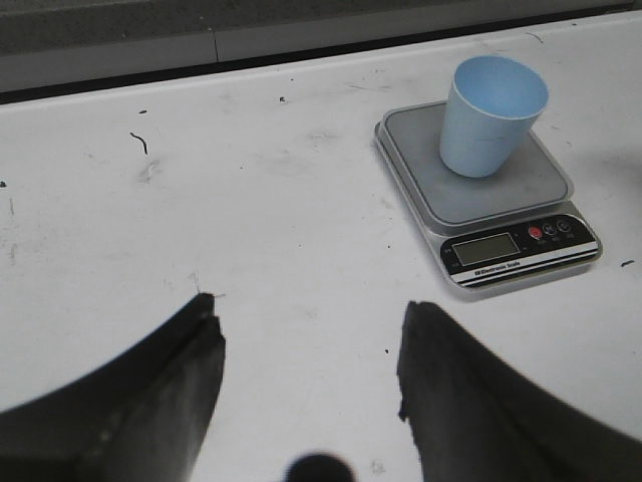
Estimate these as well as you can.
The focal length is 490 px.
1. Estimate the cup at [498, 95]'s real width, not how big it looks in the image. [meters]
Maybe 0.065 m.
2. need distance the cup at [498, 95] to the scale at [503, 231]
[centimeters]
11.7 cm or so.
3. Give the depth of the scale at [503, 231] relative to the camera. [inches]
I'd say 16.8 in.
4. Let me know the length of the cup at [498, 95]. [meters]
Roughly 0.100 m at its longest.
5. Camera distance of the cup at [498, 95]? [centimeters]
42.7 cm, roughly.
